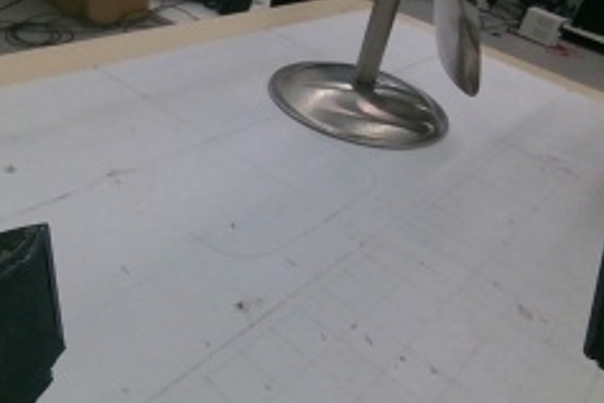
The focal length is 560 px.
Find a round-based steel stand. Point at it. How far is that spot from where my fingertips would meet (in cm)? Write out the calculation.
Where the fingertips would meet: pixel (315, 256), depth ≈ 11.4 cm
Round-based steel stand: pixel (386, 113), depth ≈ 43.5 cm
Forward = object depth - fingertip depth = 43.5 - 11.4 = 32.1 cm
Right of the fingertips ≈ 8.3 cm
Down from the fingertips ≈ -9.1 cm
Total distance = sqrt(forward^2 + right^2 + down^2) = sqrt(32.1^2 + 8.3^2 + (-9.1)^2) = 34.4 cm
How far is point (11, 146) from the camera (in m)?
0.323
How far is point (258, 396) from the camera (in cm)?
21.6
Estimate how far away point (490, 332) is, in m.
0.267
